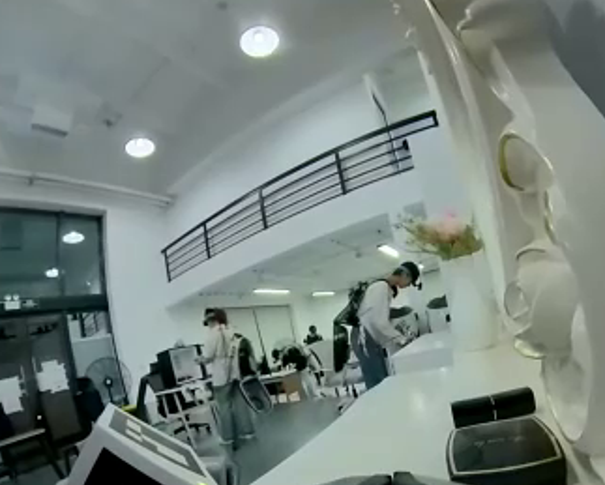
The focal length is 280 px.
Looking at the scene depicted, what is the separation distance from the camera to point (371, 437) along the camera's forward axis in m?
0.384

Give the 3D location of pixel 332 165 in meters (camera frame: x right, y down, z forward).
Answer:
(0.417, -1.165, 4.447)

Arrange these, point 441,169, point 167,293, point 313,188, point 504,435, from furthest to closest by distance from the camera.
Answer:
point 167,293
point 313,188
point 441,169
point 504,435

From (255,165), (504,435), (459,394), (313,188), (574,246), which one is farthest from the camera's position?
(255,165)

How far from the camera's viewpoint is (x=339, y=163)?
4.341 metres

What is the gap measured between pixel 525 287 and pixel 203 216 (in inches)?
240.25

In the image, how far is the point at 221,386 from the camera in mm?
3000

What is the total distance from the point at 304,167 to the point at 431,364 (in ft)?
13.049

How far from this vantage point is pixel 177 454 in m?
0.118

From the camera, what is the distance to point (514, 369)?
26.5 cm

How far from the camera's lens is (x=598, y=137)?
7.8cm

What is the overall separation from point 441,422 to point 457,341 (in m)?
0.376

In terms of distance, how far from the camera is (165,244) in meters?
6.378

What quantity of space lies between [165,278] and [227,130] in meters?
3.150

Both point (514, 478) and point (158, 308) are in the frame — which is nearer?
point (514, 478)

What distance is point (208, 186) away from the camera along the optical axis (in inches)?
232.67

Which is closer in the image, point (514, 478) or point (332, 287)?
point (514, 478)

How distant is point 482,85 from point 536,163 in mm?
77

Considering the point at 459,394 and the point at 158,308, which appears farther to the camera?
the point at 158,308

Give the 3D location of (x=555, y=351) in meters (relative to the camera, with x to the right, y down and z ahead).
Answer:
(0.134, 0.051, 0.104)

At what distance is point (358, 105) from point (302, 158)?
1.176m

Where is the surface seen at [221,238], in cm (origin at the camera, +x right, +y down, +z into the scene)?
(-146.3, -9.6, 546.3)

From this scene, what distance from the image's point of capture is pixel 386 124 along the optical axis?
426.0cm
